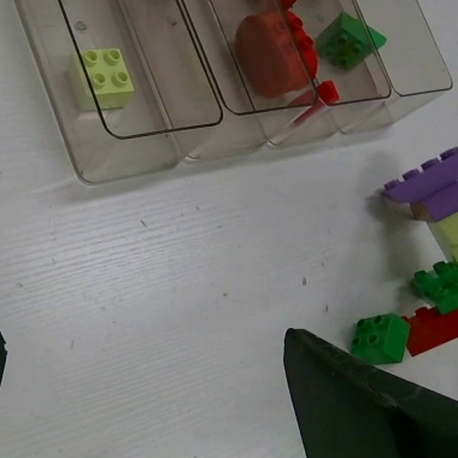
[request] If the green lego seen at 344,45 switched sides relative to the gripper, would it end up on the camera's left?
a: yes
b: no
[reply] a: yes
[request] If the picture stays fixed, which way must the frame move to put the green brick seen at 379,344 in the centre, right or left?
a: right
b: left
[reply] a: right
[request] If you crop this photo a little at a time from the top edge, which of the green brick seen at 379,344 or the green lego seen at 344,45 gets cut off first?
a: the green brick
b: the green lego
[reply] b: the green lego
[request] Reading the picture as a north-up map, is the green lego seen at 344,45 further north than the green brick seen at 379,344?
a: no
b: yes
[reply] b: yes
